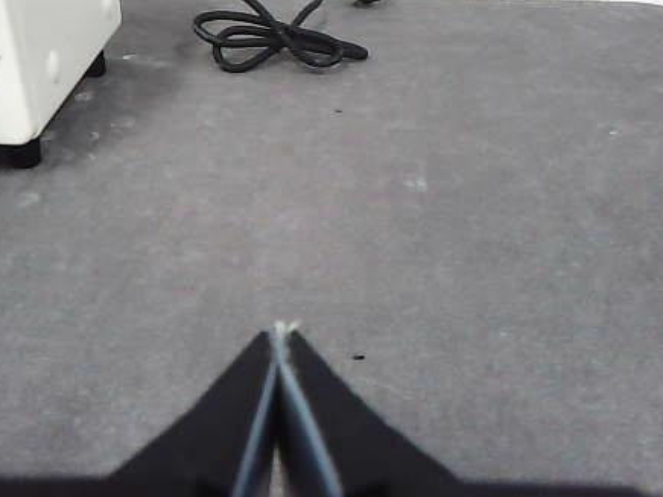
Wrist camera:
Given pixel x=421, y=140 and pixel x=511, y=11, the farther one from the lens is pixel x=511, y=11.
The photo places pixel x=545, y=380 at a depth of 29.2 centimetres.
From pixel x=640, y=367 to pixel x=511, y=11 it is 48.5 centimetres.
